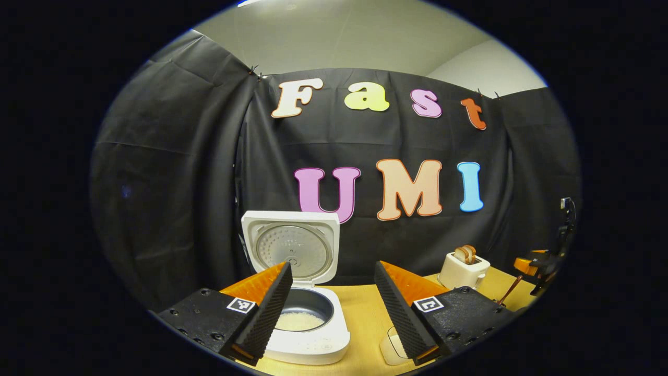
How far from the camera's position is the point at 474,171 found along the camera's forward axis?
647 mm

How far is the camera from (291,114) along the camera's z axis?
820mm

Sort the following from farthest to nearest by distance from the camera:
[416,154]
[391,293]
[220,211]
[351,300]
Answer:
[416,154], [220,211], [351,300], [391,293]

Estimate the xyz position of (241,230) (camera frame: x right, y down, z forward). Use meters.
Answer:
(-0.480, 0.236, 0.756)

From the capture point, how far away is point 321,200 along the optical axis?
769 millimetres

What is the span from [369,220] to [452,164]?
1.759ft

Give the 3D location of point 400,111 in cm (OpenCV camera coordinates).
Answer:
(34.4, -46.1, 72.5)

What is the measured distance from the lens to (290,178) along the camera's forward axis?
0.792 m

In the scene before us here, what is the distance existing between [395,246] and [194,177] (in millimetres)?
932

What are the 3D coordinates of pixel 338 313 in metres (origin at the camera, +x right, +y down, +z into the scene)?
(0.012, 0.338, 0.301)

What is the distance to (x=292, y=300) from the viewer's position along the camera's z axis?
393mm

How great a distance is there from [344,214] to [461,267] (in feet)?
1.866

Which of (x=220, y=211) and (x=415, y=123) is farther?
(x=415, y=123)

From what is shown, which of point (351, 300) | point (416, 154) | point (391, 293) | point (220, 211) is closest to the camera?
point (391, 293)

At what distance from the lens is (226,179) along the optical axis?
670mm

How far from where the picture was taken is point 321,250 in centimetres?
40.1

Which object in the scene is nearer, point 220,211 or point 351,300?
point 351,300

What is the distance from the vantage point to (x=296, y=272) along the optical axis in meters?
0.421

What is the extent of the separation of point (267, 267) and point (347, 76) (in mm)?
1133

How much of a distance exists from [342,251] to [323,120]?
0.742 metres

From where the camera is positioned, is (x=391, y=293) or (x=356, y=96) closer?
(x=391, y=293)

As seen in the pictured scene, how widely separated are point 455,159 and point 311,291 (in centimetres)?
90.4

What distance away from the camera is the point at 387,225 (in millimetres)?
712
